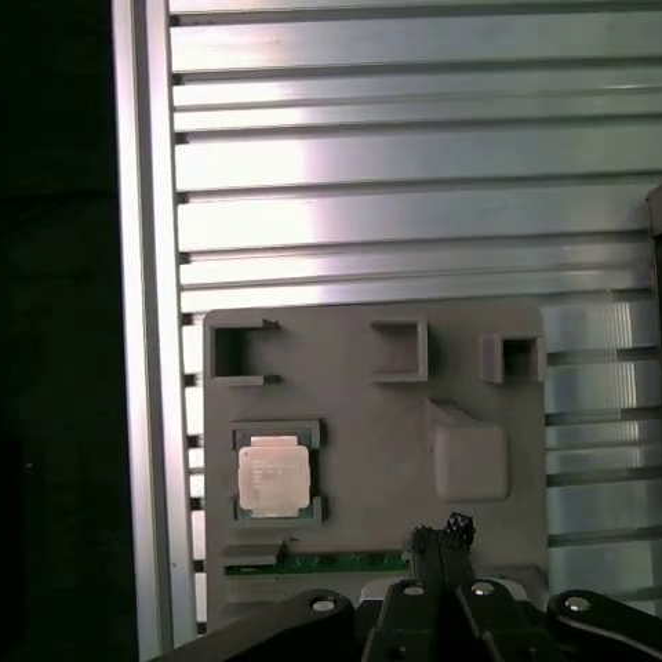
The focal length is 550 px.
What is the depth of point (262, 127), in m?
0.361
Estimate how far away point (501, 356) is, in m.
0.314
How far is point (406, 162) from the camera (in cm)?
36.2
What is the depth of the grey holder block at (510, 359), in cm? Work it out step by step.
Actual size ≈ 4.0 cm
Opposite edges: (480, 359), (545, 359)
Size in the image = 545 - 480 = 65 px
Depth = focal length * actual size / size in the image = 550 * 4.0 / 65 = 33.8 cm
